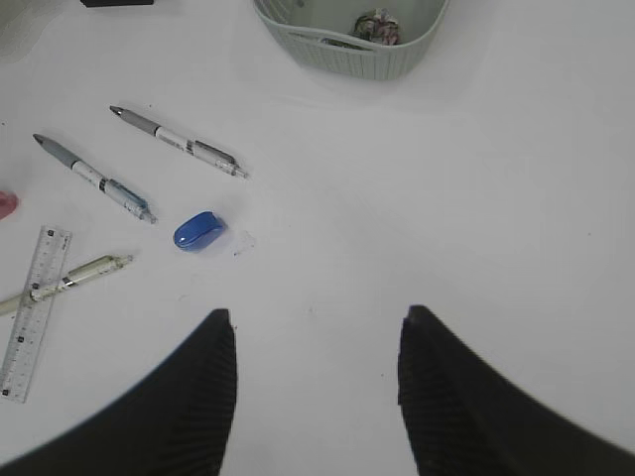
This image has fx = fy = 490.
[request] Looking at this photo, what's the depth of the blue sharpener at (x=199, y=228)?
[reply] Around 411 mm
[request] Please report the distance between the lens and the ruler at (x=28, y=317).
[reply] Around 448 mm
[request] how far away is point (x=341, y=459) from the camera in this shot
[reply] Around 403 mm
